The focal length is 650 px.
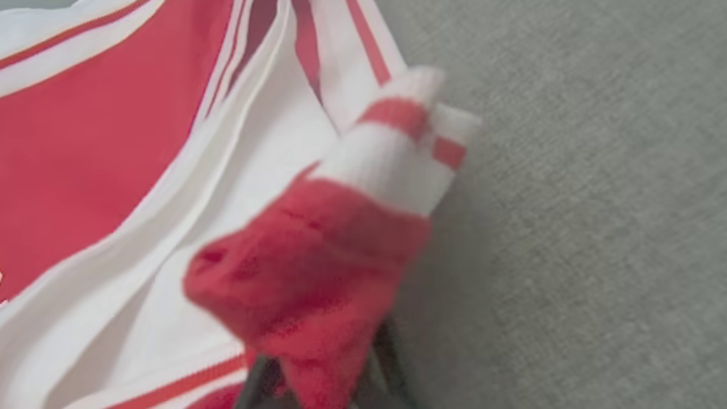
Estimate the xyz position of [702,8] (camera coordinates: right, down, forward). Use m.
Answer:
(0.064, -0.037, 0.126)

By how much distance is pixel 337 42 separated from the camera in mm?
153

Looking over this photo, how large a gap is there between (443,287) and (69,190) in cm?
12.7

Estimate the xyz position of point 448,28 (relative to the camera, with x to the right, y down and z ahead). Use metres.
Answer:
(0.021, -0.043, 0.159)

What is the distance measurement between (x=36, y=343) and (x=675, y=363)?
4.92 inches

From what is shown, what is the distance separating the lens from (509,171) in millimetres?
134

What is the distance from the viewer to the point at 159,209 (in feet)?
0.468

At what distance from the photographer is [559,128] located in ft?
0.434

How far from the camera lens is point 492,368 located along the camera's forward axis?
0.118 meters

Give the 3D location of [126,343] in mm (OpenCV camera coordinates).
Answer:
(-51, 30, 136)

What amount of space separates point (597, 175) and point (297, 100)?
0.066 m

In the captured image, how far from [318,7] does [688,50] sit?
82 millimetres

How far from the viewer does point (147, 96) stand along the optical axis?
185 millimetres

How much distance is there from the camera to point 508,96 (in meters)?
0.141

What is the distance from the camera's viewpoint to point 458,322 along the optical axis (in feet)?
0.411

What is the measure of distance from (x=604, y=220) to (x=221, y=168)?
0.078 metres

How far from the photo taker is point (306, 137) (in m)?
0.141
